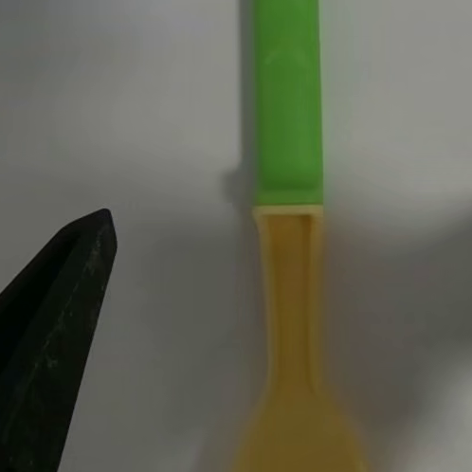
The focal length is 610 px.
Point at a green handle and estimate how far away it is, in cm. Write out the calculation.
Position in the image: (303, 139)
Edge pixels: (254, 52), (318, 51)
Size in pixels = √((318 − 254)² + (52 − 51)²) = 64 px
Actual size ≈ 1.4 cm
Distance = focal length × actual size ÷ size in pixels = 610 × 1.4 ÷ 64 = 13.3 cm
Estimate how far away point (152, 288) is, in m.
0.150
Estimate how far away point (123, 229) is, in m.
0.150
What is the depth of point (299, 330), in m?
0.138
